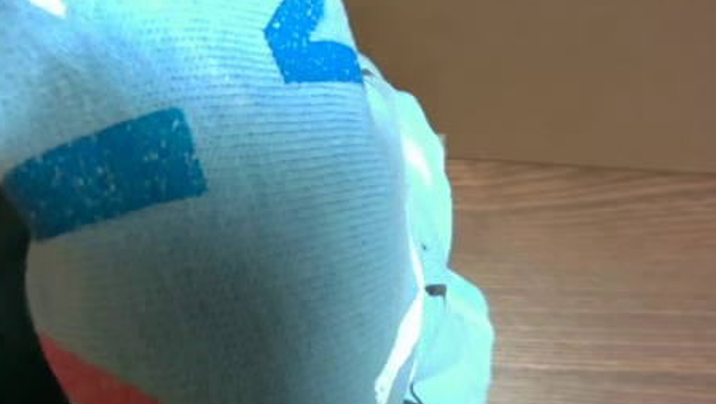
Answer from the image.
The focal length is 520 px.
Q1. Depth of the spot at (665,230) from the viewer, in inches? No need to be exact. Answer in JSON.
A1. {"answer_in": 17}

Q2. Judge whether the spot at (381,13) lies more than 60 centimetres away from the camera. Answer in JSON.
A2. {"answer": false}

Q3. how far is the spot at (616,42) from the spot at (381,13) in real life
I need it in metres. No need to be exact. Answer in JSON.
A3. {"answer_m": 0.13}

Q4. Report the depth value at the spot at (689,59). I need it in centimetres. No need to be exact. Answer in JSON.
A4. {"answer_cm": 31}

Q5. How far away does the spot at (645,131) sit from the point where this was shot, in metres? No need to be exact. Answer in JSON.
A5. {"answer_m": 0.39}

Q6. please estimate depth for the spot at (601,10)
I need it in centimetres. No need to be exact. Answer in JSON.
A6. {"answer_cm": 27}

